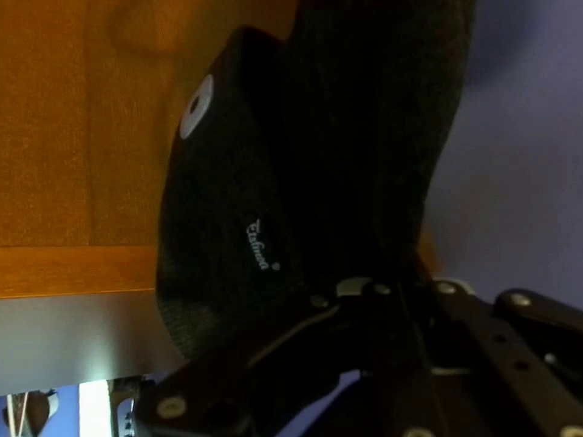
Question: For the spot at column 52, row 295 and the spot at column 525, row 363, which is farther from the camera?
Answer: The spot at column 52, row 295.

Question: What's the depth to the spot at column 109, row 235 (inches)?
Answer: 12.1 in.

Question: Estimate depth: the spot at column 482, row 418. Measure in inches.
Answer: 3.2 in.

